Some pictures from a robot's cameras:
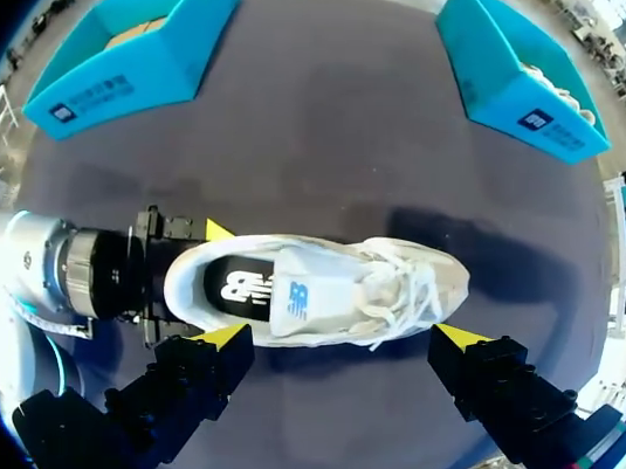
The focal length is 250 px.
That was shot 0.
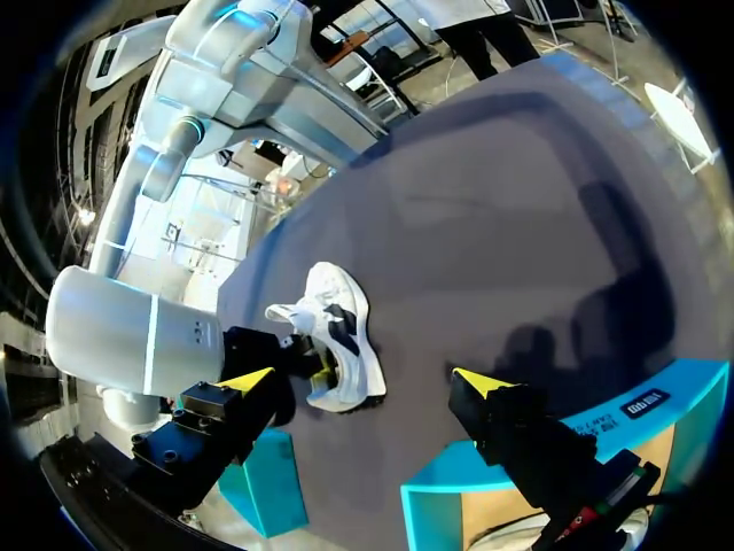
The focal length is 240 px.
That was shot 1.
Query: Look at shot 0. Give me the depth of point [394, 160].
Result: It's roughly 286mm from the lens.
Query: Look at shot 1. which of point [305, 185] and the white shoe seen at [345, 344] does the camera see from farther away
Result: It's point [305, 185].
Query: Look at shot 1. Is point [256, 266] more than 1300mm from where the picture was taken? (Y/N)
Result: N
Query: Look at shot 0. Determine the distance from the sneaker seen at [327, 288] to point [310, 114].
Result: Just about 226mm.
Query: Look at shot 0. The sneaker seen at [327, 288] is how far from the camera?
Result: It's about 167mm away.
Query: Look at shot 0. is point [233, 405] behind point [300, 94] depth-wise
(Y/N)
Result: N
